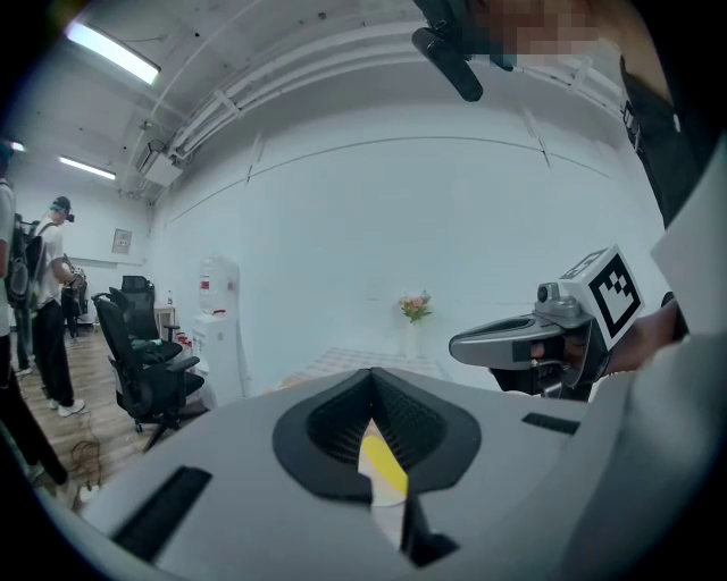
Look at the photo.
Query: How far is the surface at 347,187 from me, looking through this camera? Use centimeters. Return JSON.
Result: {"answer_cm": 101.3}
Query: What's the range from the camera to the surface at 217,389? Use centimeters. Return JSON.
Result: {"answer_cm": 98.8}
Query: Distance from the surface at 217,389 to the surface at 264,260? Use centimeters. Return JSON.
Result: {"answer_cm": 112.1}
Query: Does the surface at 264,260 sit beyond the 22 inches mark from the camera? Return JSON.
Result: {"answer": true}
